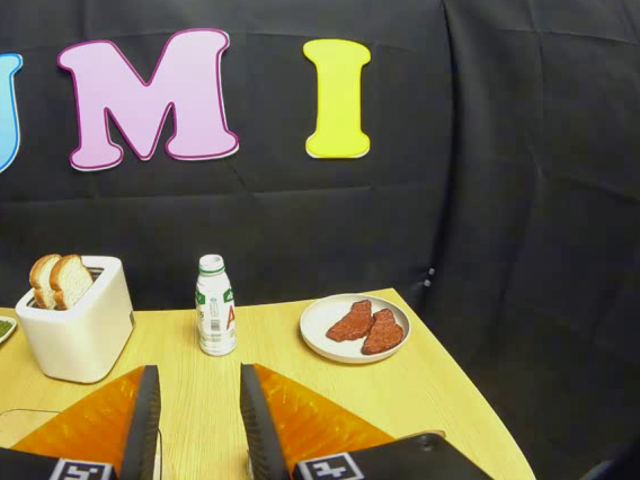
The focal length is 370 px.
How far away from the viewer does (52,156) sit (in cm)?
57.6

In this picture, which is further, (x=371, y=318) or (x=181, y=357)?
(x=371, y=318)

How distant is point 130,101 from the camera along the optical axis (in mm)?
616

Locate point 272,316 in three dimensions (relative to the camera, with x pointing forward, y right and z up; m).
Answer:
(0.734, -0.092, -0.178)

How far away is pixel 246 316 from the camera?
73.0 cm

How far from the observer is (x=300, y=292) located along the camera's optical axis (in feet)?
3.08

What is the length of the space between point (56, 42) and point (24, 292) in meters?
0.67

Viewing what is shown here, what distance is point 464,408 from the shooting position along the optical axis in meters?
0.48

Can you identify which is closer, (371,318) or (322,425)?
(322,425)

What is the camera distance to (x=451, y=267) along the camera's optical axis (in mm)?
1017

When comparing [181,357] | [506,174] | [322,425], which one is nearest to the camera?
[322,425]

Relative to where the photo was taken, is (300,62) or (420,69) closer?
(300,62)

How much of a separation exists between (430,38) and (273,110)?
548 mm

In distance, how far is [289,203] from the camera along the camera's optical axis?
0.84m

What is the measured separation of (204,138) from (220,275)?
0.36m

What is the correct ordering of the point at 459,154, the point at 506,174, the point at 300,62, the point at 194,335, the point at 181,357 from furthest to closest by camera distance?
the point at 459,154 > the point at 506,174 > the point at 300,62 > the point at 194,335 > the point at 181,357

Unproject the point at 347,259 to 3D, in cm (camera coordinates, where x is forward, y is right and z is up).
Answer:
(95.8, 7.5, -5.9)

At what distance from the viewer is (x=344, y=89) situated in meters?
0.79

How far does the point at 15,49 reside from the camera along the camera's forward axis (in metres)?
0.45

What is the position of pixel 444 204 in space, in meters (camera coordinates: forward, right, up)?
(1.036, 0.379, 0.108)

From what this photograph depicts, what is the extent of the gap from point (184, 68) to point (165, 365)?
0.67 meters

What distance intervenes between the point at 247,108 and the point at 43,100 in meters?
0.45

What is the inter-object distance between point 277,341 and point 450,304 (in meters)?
0.60
